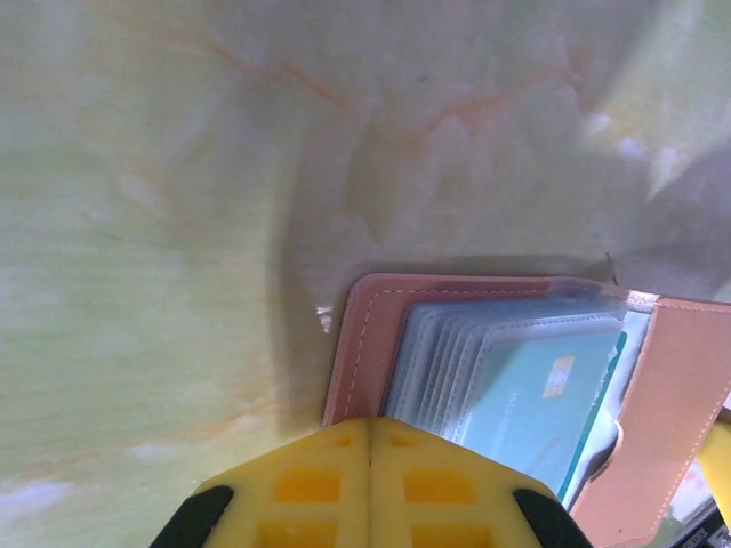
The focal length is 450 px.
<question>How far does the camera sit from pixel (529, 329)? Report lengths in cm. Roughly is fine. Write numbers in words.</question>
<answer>Nine centimetres.</answer>
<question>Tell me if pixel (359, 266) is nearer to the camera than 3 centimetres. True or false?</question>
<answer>False.</answer>
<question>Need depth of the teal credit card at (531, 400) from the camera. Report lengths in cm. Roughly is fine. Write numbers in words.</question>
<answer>Ten centimetres.</answer>
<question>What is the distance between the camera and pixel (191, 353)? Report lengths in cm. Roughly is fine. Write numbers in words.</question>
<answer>Seven centimetres.</answer>
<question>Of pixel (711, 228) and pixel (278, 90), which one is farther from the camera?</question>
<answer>Pixel (711, 228).</answer>
